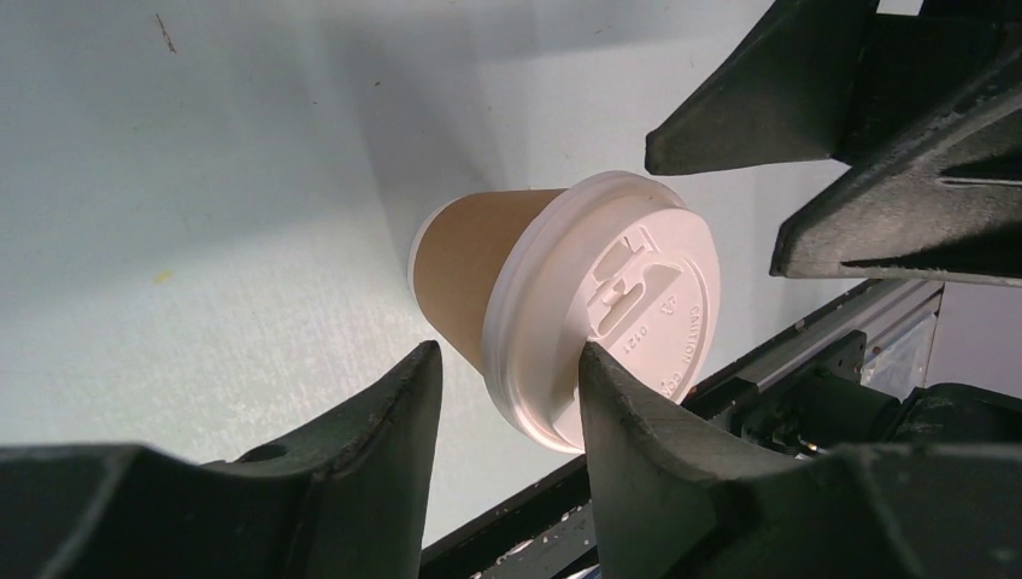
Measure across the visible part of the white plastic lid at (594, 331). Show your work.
Real size ≈ 8.3 cm
Edges: (545, 444), (660, 185)
Apparent size = sqrt((660 - 545)^2 + (444 - 185)^2) = 283 px
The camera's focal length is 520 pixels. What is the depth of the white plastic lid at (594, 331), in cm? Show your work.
Distance = focal length * real size / apparent size = 520 * 8.3 / 283 = 15.3 cm
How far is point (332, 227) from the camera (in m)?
0.197
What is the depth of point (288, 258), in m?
0.191
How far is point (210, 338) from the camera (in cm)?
18.2
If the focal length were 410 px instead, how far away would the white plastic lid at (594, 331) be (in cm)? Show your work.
Distance = focal length * real size / apparent size = 410 * 8.3 / 283 = 12.0 cm
